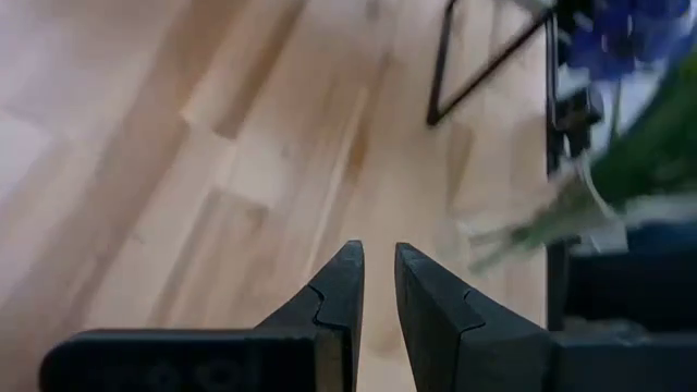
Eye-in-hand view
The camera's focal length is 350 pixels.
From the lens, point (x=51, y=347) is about 18.8 centimeters away.
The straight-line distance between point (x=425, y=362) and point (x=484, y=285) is 25.6 centimeters.
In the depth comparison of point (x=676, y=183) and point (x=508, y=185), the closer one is point (x=676, y=183).
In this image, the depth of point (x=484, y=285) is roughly 31.1 centimeters.
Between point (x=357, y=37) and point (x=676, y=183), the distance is 29.3 centimeters.
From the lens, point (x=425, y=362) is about 7.9 centimeters away.
